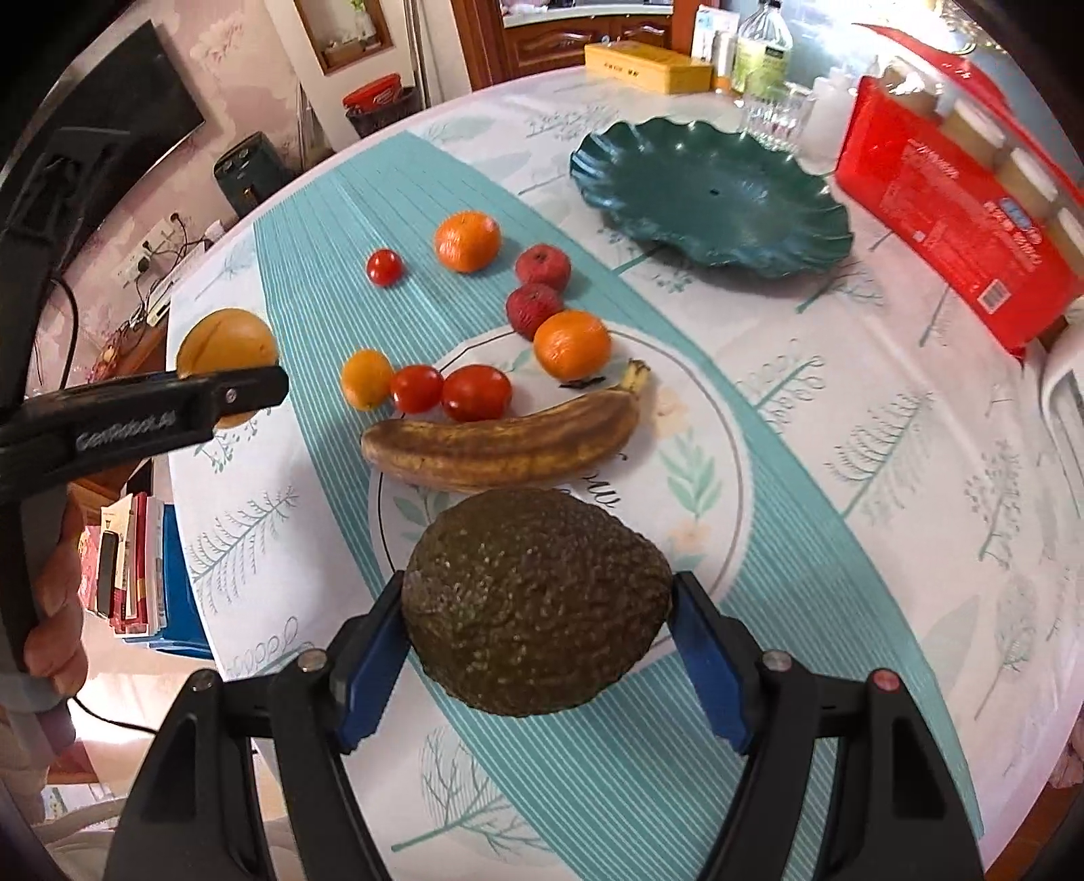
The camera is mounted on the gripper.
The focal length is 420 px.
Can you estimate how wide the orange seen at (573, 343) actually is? 4.0 centimetres
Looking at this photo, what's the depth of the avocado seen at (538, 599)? 8.0 centimetres
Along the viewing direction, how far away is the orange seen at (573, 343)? 20.0 centimetres
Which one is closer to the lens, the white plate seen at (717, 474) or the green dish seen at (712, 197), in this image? the white plate
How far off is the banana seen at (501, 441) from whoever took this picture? 18.3 centimetres
